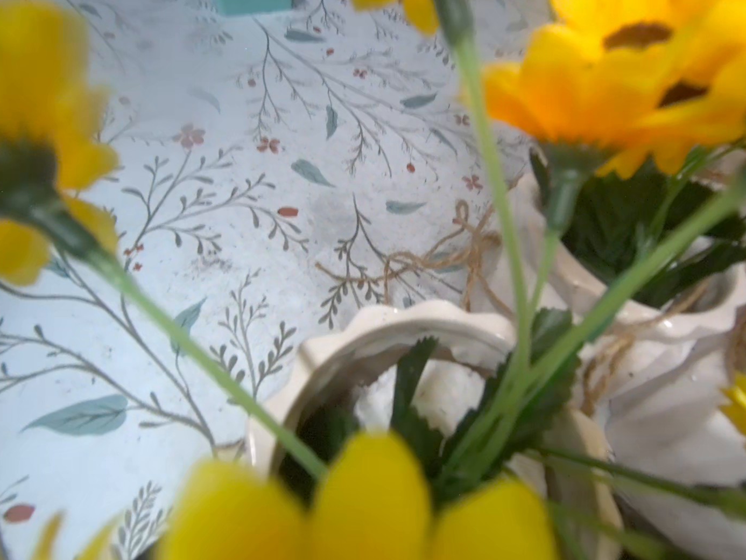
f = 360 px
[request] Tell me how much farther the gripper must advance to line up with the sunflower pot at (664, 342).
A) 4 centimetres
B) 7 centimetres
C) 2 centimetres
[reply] A
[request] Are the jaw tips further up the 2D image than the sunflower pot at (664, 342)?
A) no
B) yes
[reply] A
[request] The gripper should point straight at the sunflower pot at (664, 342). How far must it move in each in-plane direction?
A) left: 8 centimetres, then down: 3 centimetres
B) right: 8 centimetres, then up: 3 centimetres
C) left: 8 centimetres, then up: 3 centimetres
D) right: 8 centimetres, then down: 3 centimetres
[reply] B
